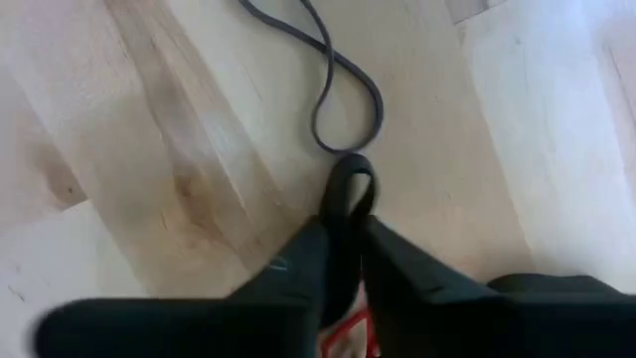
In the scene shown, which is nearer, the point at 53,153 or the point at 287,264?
the point at 287,264

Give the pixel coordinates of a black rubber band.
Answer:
(350, 194)

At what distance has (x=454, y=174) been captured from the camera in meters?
0.114

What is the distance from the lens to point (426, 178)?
114mm

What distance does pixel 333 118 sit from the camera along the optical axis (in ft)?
0.353

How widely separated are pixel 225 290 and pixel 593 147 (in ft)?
0.470

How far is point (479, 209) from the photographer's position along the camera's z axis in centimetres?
11.7

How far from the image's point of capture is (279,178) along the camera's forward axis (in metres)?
0.109

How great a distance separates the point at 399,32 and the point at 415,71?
0.014 meters

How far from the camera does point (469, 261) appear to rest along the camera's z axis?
0.120 m

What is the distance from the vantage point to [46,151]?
0.101m

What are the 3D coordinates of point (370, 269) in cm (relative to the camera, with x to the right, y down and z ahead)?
(1.5, 2.6, 9.0)

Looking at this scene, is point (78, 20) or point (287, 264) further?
point (78, 20)

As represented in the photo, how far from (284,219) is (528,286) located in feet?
0.297

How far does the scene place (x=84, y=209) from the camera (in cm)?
10.5

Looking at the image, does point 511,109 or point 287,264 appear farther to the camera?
point 511,109

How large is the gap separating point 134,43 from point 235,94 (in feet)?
0.111

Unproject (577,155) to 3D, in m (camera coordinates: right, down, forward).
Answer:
(0.096, -0.007, 0.117)
